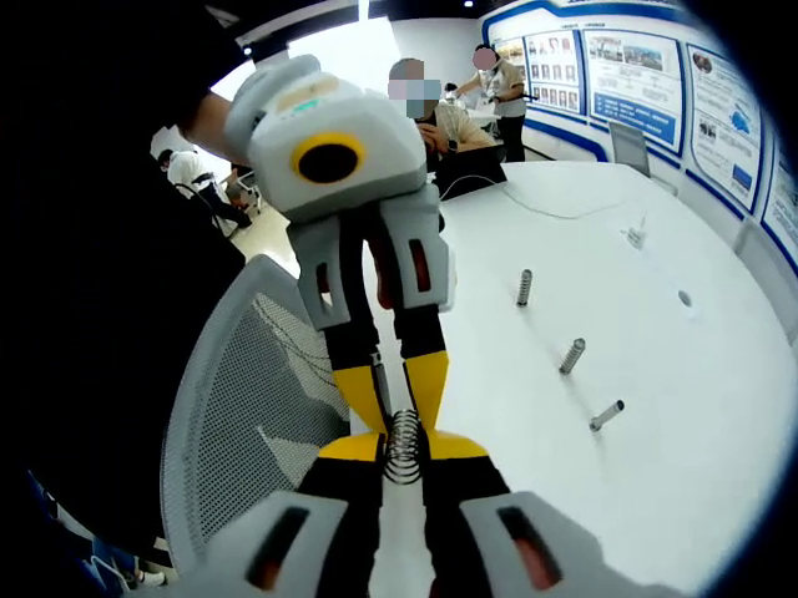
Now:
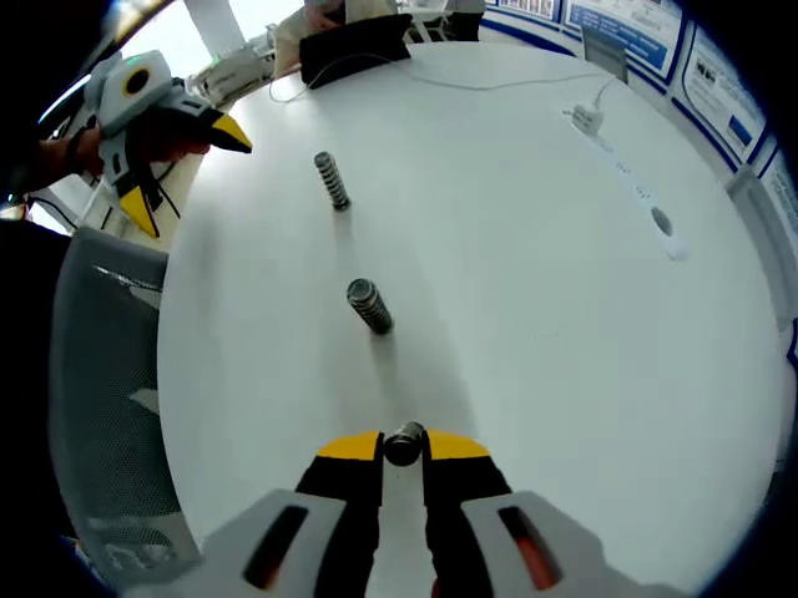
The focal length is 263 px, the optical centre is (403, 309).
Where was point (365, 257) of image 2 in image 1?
[545, 335]
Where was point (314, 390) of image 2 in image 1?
[532, 410]
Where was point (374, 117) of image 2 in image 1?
[511, 239]
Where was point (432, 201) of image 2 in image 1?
[570, 303]
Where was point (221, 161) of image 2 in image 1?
hidden
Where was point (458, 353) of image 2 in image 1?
[601, 382]
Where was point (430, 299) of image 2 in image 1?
[583, 356]
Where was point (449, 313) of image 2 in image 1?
[593, 363]
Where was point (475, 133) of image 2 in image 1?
[578, 257]
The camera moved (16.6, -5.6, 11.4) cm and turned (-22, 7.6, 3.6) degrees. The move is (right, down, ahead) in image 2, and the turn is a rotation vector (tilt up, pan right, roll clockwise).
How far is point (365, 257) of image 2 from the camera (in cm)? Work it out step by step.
Match in image 1: (545, 335)
Lens distortion: too large to triangulate
Depth by eye ~ 19.5 cm
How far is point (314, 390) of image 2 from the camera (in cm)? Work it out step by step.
Match in image 1: (532, 410)
Lens distortion: too large to triangulate
Depth by eye ~ 16.5 cm
